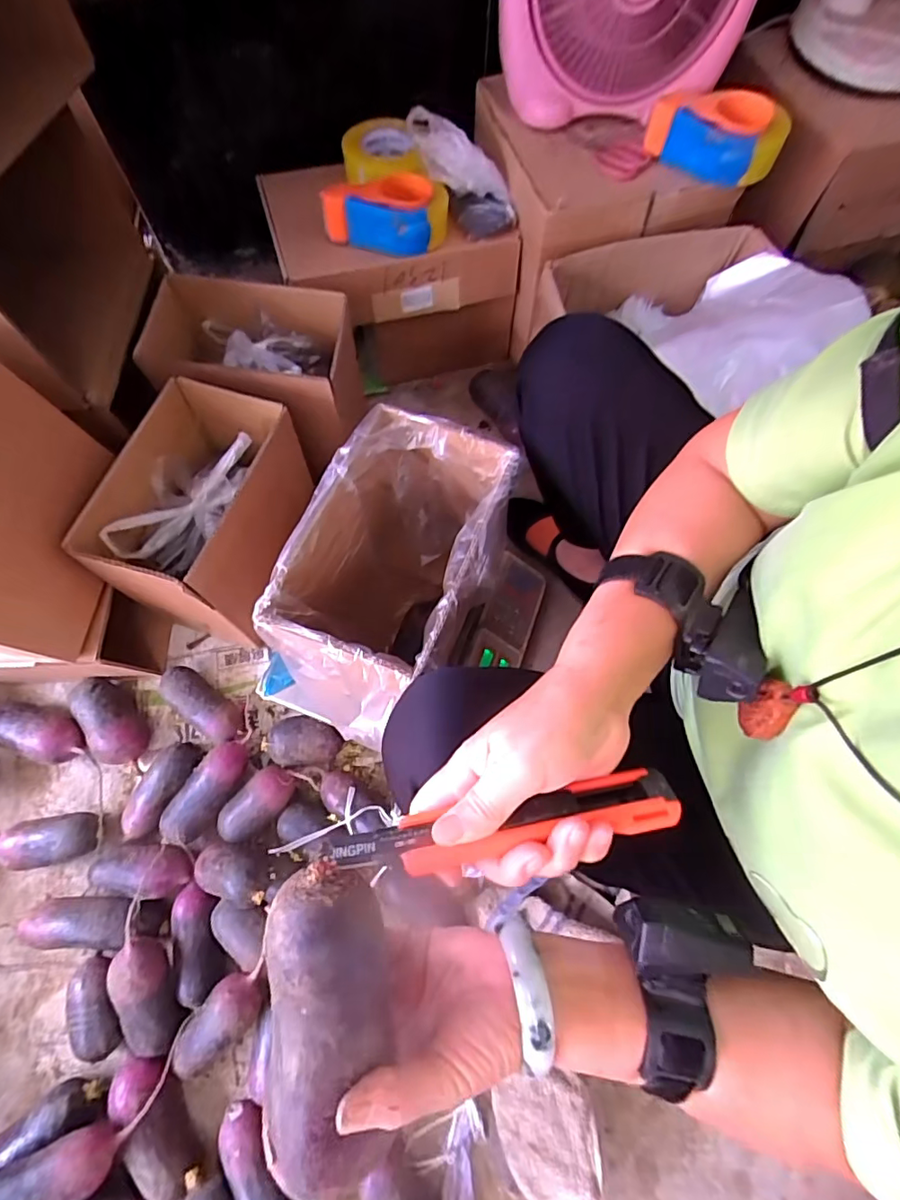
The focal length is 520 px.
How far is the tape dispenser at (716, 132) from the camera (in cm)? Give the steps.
Edge pixels: (643, 137), (787, 137)
Real size parallel to the image plane ≈ 18.9 cm
Size in the image = 787 - 643 = 144 px
Distance = focal length × real size / size in the image = 520 × 18.9 / 144 = 68.2 cm
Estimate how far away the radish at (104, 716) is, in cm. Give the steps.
Edge pixels: (91, 678), (130, 763)
Real size parallel to the image plane ≈ 13.0 cm
Size in the image = √((130 - 91)² + (763 - 678)²) = 94 px
Distance = focal length × real size / size in the image = 520 × 13.0 / 94 = 71.9 cm
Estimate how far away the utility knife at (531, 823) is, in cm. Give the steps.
Edge pixels: (334, 862), (674, 794)
Real size parallel to the image plane ≈ 17.4 cm
Size in the image = √((674 - 334)² + (862 - 794)²) = 347 px
Distance = focal length × real size / size in the image = 520 × 17.4 / 347 = 26.1 cm
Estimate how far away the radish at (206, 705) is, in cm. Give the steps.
Edge pixels: (164, 672), (237, 735)
Real size parallel to the image plane ≈ 13.5 cm
Size in the image = √((237 - 164)² + (735 - 672)²) = 96 px
Distance = focal length × real size / size in the image = 520 × 13.5 / 96 = 73.1 cm
